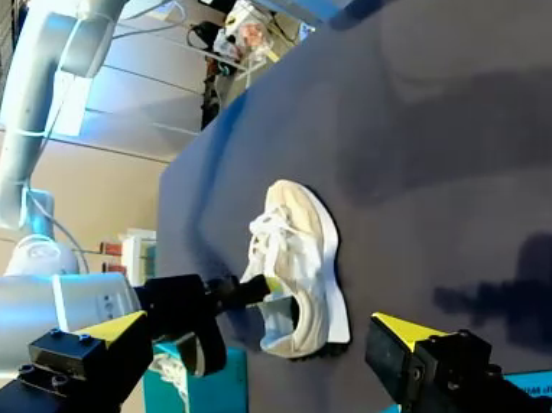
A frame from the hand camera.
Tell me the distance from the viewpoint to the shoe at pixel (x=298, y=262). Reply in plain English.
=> The distance between the lens and the shoe at pixel (x=298, y=262) is 411 mm.
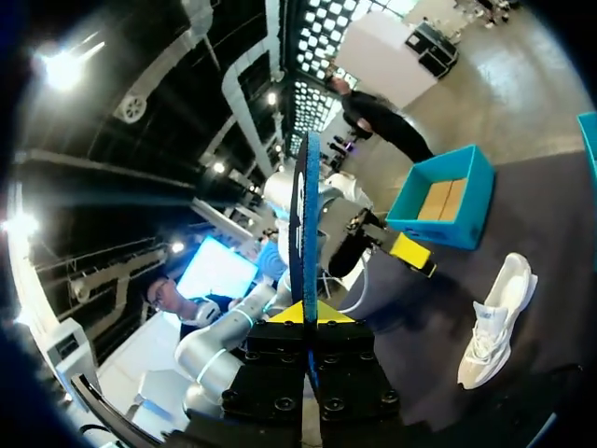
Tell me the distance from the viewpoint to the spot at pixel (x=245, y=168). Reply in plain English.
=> The distance between the lens and the spot at pixel (x=245, y=168) is 7329 mm.
